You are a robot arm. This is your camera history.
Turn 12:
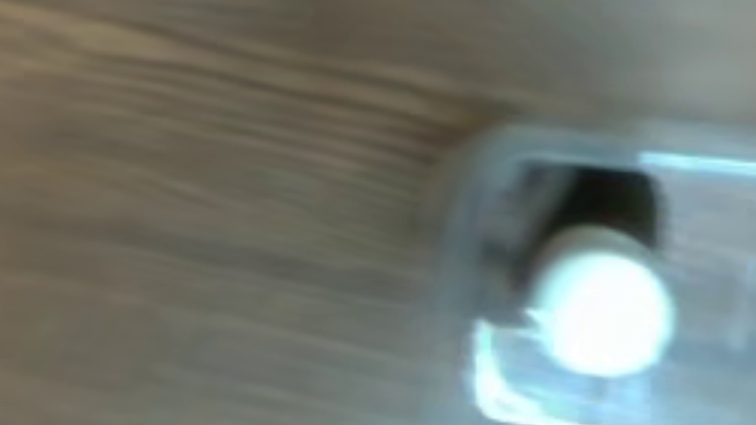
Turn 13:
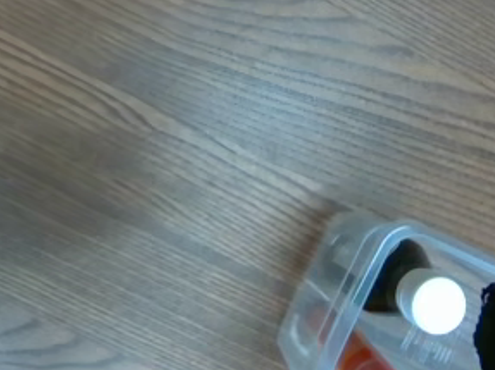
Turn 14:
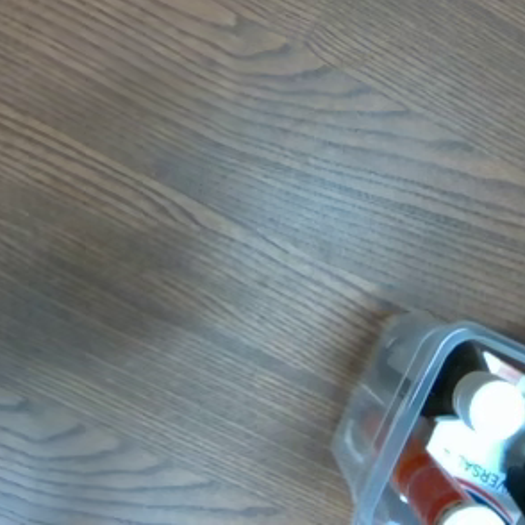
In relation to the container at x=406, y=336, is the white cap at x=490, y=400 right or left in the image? right
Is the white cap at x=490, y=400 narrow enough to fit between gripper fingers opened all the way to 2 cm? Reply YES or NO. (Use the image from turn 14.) NO
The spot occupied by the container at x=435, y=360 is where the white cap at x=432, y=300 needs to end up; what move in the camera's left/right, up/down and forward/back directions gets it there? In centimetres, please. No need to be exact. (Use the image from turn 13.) right: 5 cm / down: 9 cm / forward: 12 cm
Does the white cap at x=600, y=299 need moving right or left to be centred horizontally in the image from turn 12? left
